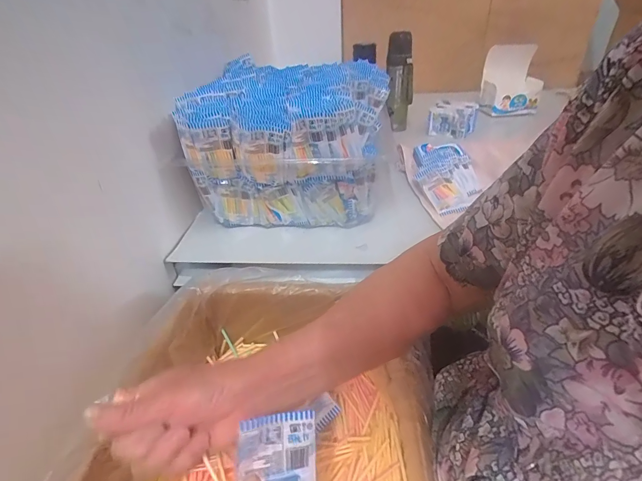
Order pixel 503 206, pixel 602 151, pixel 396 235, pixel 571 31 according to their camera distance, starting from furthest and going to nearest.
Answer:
1. pixel 571 31
2. pixel 396 235
3. pixel 503 206
4. pixel 602 151

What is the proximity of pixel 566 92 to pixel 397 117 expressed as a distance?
839mm

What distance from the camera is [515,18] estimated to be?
4.072 feet

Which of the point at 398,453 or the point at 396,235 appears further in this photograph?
the point at 396,235

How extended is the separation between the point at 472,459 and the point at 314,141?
407mm

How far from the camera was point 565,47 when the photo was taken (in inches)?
51.17

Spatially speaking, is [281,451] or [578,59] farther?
[578,59]

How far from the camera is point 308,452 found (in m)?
0.279

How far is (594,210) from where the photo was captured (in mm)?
182

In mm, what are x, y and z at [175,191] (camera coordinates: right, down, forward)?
(-263, -88, 631)

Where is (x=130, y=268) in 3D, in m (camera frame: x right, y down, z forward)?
(-0.398, 0.059, 0.730)

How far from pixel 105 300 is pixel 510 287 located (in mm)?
760

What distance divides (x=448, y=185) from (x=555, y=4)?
1111 millimetres

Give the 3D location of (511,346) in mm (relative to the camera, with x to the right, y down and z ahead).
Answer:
(115, 64, 212)

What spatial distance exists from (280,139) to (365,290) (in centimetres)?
26.8

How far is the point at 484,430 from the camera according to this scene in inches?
9.93

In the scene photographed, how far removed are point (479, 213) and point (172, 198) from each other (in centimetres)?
54.0

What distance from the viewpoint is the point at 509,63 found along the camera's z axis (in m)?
1.090

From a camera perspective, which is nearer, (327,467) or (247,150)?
(327,467)

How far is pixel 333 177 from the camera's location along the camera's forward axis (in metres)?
0.533

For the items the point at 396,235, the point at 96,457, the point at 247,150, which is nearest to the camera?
the point at 96,457

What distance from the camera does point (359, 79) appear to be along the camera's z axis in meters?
0.684

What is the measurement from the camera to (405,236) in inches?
30.33
